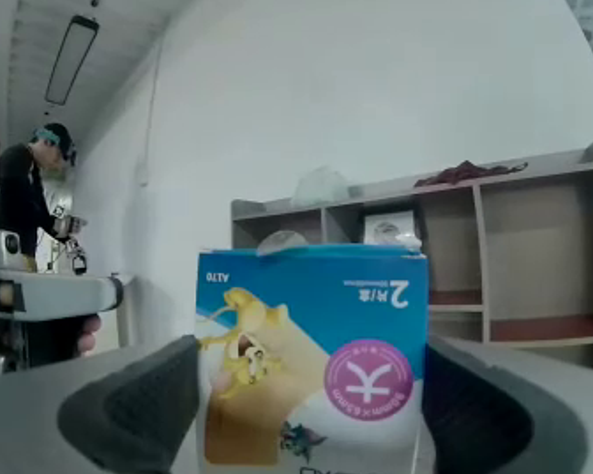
Where along the depth axis is the point at (450, 166), counting from the camera?
(a) 35.1 centimeters (b) 119.7 centimeters (c) 52.8 centimeters (d) 79.5 centimeters
-> (c) 52.8 centimeters
Can you tell if the point at (258, 104) is closer to the camera than the point at (193, 274)?
(a) No (b) Yes
-> (b) Yes
Checking: how far is the point at (279, 161) from my camera right now?
(a) 157.8 centimeters (b) 83.4 centimeters
-> (b) 83.4 centimeters
Which is farther from the spot the photo was taken from, the point at (387, 237) or the point at (147, 168)?
(a) the point at (147, 168) (b) the point at (387, 237)
-> (a) the point at (147, 168)
Please determine how far apart the point at (279, 161) and the point at (193, 274) are.
(a) 43.7 centimeters (b) 64.8 centimeters
-> (b) 64.8 centimeters
depth from camera for the point at (293, 85)
(a) 79.9 centimeters (b) 40.9 centimeters (c) 156.4 centimeters
-> (a) 79.9 centimeters
Give the 3D distance separating the point at (450, 166) and the point at (387, 237).
(a) 6.8 centimeters (b) 14.8 centimeters (c) 21.8 centimeters (d) 10.0 centimeters
-> (c) 21.8 centimeters
